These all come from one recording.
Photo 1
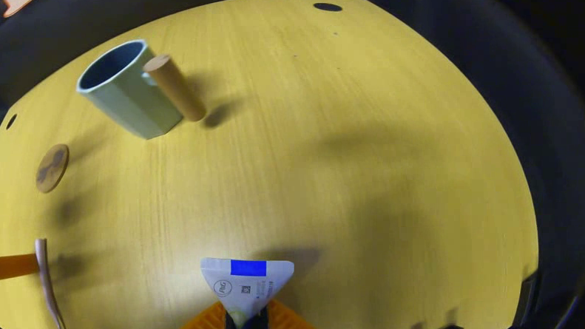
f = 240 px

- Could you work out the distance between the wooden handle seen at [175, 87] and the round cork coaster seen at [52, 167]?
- 10.4 in
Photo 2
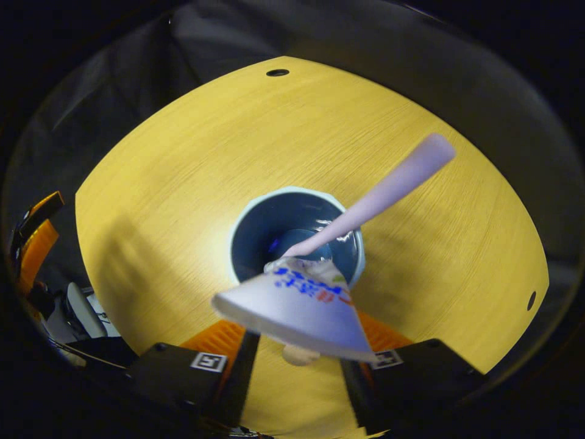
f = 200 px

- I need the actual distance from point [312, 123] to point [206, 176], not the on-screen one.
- I get 8.3 in.
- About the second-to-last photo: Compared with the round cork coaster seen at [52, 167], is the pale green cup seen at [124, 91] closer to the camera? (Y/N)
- Y
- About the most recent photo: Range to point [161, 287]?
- It's roughly 9.1 in from the lens.
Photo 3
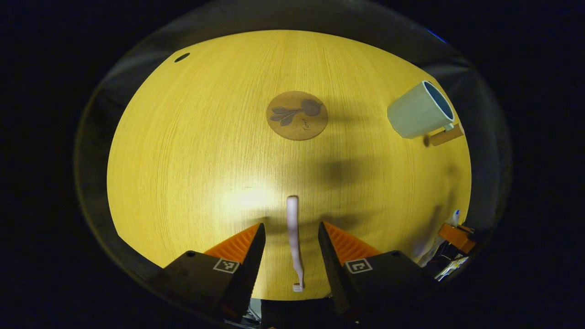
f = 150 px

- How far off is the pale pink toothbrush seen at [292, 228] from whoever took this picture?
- Roughly 6.0 in.
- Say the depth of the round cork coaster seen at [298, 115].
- Roughly 6.8 in.
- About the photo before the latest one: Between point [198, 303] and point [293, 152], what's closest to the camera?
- I'd say point [198, 303].
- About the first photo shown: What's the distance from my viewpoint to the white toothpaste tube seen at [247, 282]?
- Roughly 4.1 in from the viewpoint.
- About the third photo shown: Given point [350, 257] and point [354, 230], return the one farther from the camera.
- Point [354, 230] is the farther one.
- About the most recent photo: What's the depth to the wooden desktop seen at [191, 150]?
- Depth: 6.1 in.
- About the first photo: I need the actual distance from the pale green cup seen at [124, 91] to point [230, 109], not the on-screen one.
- Estimated: 4.4 in.
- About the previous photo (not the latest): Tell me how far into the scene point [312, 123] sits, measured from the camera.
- Its depth is about 12.2 in.
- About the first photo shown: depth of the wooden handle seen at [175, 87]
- I'd say 6.2 in.
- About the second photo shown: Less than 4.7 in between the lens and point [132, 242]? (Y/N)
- N
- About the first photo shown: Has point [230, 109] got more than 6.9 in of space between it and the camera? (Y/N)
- Y
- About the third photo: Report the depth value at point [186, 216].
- I'd say 5.6 in.
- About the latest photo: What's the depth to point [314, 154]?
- 6.7 in from the camera.
